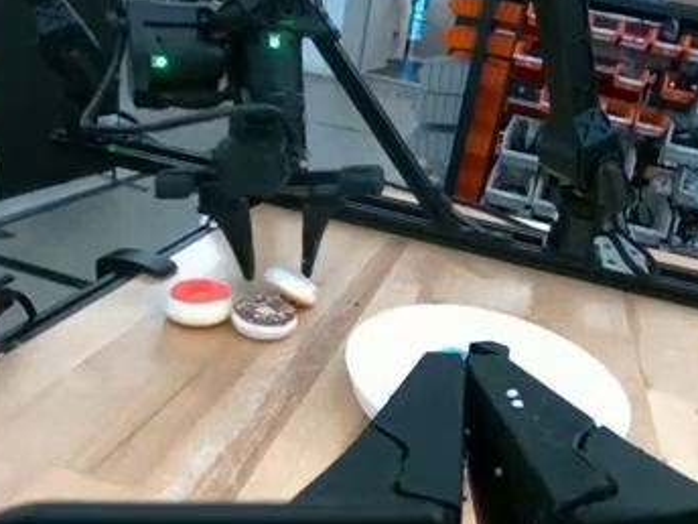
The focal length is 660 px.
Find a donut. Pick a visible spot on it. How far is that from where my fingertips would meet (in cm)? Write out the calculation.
Where the fingertips would meet: at (461, 367), depth ≈ 10.9 cm
Donut: at (197, 309), depth ≈ 47.8 cm
Forward = object depth − fingertip depth = 47.8 − 10.9 = 36.9 cm
Right of the fingertips ≈ -15.5 cm
Down from the fingertips ≈ 2.1 cm
Straight-line distance = √(forward² + right² + down²) = √(36.9² + (-15.5)² + 2.1²) = 40.1 cm
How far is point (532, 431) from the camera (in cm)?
7.1
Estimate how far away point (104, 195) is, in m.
2.914
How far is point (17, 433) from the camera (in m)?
0.348
